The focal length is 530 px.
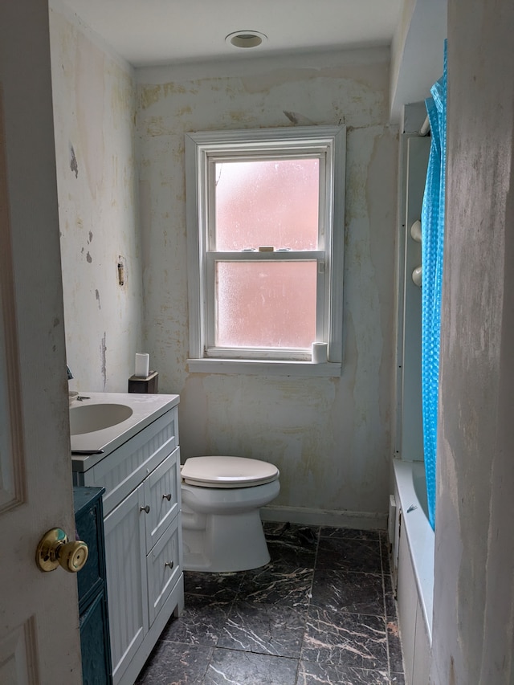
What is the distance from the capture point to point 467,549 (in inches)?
29.5

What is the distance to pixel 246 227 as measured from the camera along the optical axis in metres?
2.83

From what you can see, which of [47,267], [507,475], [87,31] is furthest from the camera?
[87,31]

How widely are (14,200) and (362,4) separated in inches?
76.2

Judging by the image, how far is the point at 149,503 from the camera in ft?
6.02

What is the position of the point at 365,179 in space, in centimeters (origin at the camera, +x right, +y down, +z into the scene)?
(53, -80, 260)

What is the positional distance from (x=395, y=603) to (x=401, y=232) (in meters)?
1.61

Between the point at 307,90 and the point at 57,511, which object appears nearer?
the point at 57,511

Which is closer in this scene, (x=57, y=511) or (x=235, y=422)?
(x=57, y=511)

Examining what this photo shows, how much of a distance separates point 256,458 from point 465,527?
217 cm

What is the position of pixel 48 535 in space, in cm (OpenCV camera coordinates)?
(-31, 28, 78)

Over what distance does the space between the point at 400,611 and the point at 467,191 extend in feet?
5.91

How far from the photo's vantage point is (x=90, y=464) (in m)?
1.40

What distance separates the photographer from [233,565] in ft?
7.94

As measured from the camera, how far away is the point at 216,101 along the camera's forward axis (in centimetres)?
268

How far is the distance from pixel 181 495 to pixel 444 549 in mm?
1665

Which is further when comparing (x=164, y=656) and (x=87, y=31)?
(x=87, y=31)

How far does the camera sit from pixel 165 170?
9.13 feet

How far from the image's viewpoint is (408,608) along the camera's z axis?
1824 millimetres

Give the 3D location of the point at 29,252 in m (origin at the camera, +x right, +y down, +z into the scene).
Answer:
(-0.32, -0.13, 0.74)

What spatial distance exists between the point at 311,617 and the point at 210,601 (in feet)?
1.39

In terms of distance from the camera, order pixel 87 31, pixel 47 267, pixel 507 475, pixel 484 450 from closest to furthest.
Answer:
pixel 507 475 < pixel 484 450 < pixel 47 267 < pixel 87 31

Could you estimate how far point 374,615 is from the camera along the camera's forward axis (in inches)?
83.4
